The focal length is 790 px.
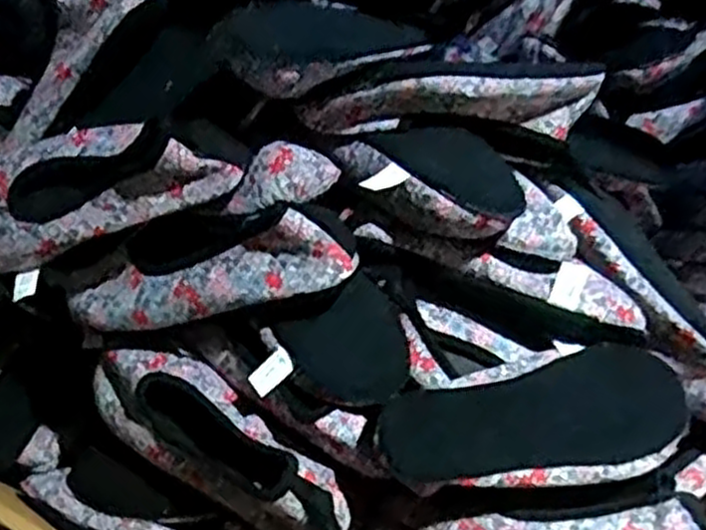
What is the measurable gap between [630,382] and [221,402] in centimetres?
32.5

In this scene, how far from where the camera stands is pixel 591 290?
627 mm

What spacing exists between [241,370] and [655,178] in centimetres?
60.9

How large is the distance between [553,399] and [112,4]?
46.3cm

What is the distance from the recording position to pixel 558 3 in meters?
0.92

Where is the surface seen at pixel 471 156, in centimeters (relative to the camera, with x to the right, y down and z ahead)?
(9.5, -8.7, 63.4)

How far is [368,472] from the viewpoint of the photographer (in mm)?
579

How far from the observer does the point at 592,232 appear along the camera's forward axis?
701 millimetres

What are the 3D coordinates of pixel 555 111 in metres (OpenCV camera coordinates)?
(0.172, -0.131, 0.679)

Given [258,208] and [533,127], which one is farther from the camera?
[533,127]

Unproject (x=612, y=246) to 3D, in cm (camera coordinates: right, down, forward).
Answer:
(22.6, -1.6, 69.3)

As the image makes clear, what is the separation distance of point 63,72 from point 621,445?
0.53m

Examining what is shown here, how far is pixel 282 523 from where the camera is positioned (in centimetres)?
56.2

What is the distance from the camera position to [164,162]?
21.98 inches

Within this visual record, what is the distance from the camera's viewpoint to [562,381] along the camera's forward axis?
0.61m

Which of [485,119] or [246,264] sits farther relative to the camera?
[485,119]

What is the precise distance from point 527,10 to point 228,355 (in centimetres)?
54.7

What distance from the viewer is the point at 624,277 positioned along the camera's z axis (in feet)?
2.24

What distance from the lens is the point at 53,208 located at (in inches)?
24.22

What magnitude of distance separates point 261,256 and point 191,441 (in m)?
0.16
